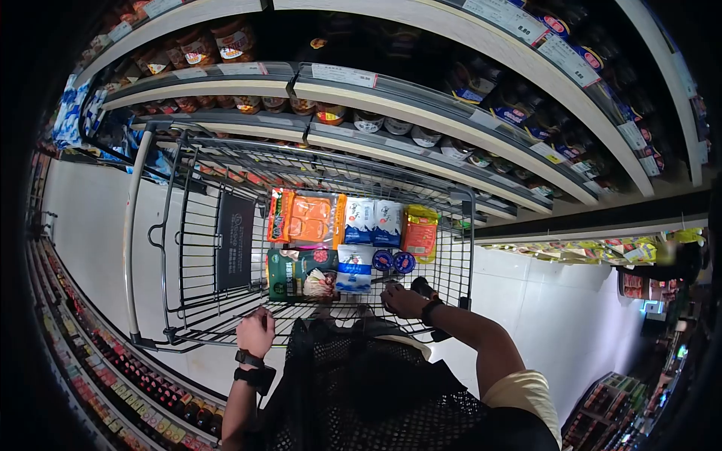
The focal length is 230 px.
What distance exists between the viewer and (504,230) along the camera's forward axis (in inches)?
37.04

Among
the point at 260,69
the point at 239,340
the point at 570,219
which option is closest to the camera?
the point at 260,69

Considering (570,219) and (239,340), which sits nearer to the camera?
(239,340)

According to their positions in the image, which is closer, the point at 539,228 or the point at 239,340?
the point at 239,340

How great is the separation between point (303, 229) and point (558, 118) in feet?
2.561

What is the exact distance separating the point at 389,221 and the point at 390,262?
0.530 ft

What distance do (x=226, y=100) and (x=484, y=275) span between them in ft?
4.883

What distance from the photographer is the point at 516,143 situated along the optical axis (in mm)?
368

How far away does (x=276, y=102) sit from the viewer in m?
0.450

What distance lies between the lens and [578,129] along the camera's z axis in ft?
0.884

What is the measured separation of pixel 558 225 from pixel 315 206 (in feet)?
2.749

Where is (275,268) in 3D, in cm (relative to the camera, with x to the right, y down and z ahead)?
(-33.7, 12.6, 71.7)

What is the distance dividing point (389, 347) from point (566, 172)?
0.557 metres

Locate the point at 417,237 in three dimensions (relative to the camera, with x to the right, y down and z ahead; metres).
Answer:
(0.134, 0.021, 0.749)

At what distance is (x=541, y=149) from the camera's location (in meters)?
0.359

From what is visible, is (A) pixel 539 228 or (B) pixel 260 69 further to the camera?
(A) pixel 539 228

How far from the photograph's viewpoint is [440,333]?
49.2 cm

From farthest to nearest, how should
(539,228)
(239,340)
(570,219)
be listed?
(539,228)
(570,219)
(239,340)

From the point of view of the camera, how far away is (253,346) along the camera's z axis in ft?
1.198

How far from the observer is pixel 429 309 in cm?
48.1

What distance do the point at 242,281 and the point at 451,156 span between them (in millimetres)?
660

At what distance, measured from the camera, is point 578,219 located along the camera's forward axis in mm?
527

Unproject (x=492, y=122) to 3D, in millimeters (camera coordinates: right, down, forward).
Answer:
(211, -198, 347)
